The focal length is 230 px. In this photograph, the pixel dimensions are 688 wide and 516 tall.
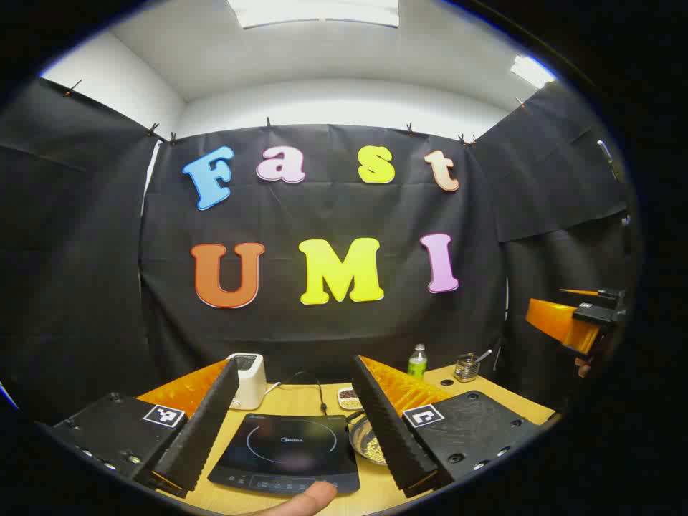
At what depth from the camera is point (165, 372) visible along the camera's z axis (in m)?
0.62

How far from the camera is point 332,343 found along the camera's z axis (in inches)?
32.15

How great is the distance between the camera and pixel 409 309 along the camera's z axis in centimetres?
90.8

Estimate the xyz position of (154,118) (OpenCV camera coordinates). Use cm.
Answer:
(-113.9, -105.8, 80.8)

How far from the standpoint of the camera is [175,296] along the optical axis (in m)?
0.70

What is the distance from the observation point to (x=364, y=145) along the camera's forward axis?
3.290 feet

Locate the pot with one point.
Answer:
(364,438)

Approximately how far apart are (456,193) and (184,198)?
129.2cm

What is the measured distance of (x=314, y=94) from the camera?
1.23m

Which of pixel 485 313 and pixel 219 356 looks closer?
pixel 219 356

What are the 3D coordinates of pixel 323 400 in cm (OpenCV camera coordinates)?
(-4.1, 50.9, 59.4)

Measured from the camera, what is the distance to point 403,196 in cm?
101.5

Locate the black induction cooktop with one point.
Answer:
[286,451]

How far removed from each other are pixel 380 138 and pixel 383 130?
3.00 inches

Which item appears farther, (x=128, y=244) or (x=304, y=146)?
(x=304, y=146)

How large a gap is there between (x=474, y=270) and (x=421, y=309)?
1.160ft

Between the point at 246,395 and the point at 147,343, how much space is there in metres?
0.53

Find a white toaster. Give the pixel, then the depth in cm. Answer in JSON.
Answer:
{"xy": [248, 378], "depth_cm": 47.9}

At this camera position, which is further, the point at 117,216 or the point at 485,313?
the point at 485,313

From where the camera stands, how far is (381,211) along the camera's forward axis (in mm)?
986
